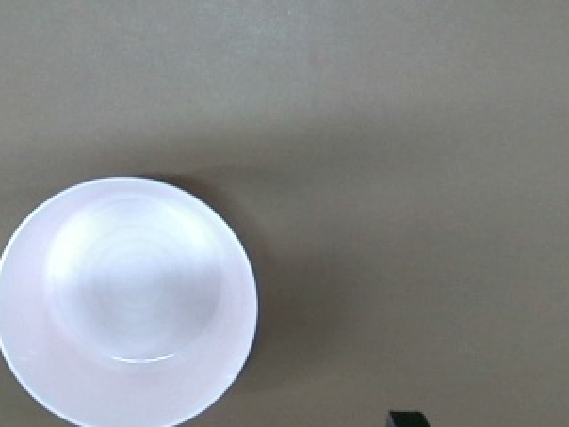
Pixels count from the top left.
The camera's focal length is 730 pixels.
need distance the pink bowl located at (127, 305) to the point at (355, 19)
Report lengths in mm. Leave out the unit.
184
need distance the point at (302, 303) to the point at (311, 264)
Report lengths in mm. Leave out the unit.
21
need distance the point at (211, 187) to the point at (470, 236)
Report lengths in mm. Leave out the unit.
133
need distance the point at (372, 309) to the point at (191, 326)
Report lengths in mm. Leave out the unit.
93
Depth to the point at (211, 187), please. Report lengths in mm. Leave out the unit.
367
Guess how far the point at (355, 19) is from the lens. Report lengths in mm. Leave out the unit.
358
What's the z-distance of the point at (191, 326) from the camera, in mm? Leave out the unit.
376
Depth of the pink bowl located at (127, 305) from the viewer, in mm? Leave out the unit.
373
